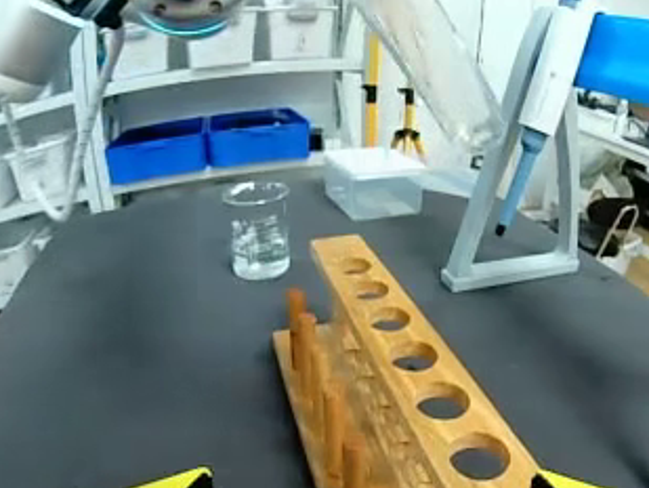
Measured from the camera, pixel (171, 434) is 25.5 cm away.
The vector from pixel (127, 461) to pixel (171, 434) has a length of 3.5 cm.
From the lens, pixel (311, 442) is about 23.1 cm away.
